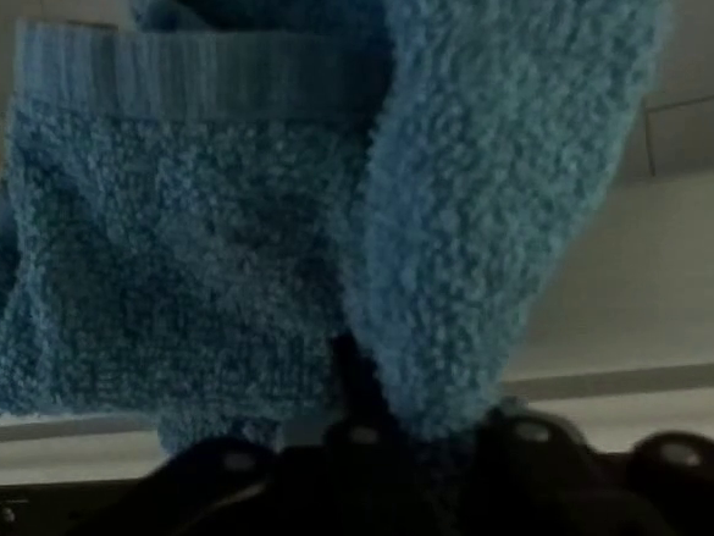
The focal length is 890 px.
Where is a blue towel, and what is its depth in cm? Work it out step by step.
Location: (236, 230)
Opposite edges: (5, 147), (624, 147)
Size in pixels = 624 − 5 = 619 px
Physical size ≈ 10.0 cm
Depth = focal length × physical size / size in pixels = 890 × 10.0 / 619 = 14.4 cm
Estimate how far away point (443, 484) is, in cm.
13.4
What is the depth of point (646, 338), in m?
0.189
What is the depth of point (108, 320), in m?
0.157
